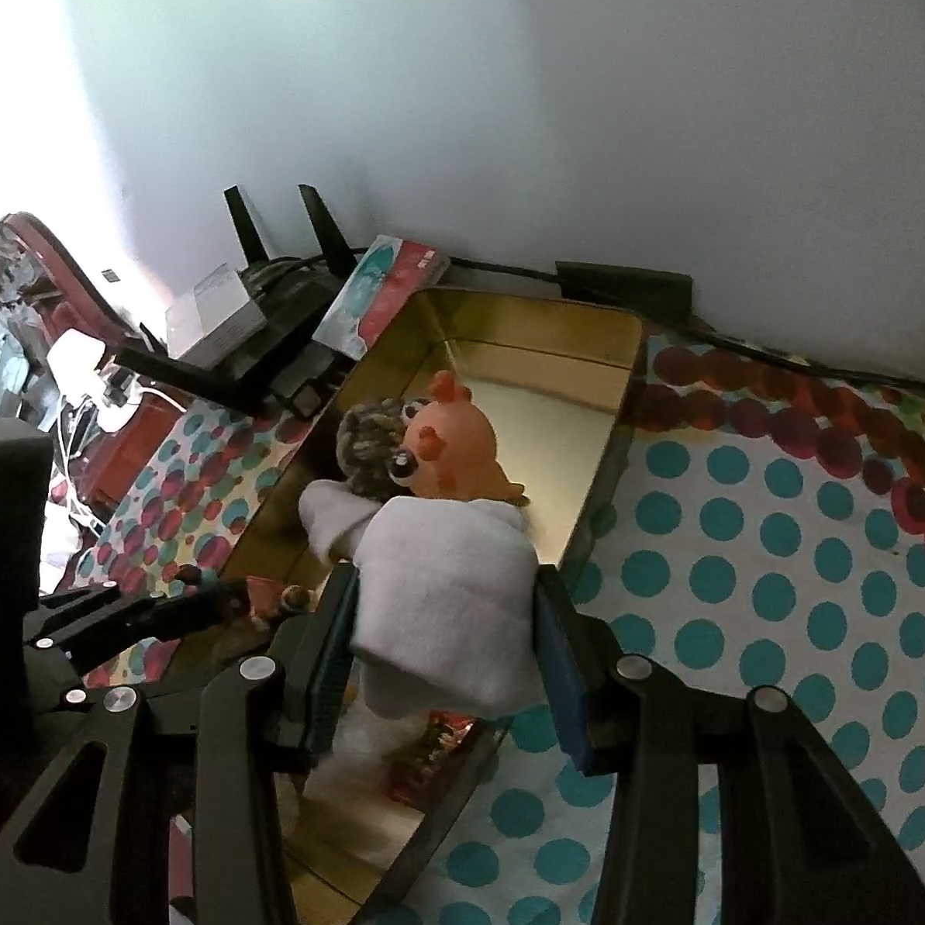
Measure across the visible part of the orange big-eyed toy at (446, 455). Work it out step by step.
Actual size ≈ 4.9 cm
Endpoints: (396, 482), (494, 431)
Apparent size = sqrt((494 - 396)^2 + (482 - 431)^2) = 110 px
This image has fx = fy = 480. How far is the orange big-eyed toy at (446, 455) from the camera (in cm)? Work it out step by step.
Distance = focal length * actual size / apparent size = 480 * 4.9 / 110 = 21.4 cm
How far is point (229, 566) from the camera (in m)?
0.23
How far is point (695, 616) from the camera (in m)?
0.19
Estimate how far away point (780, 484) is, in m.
0.21
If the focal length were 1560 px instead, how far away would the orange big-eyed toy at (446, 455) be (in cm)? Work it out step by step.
Distance = focal length * actual size / apparent size = 1560 * 4.9 / 110 = 69.5 cm
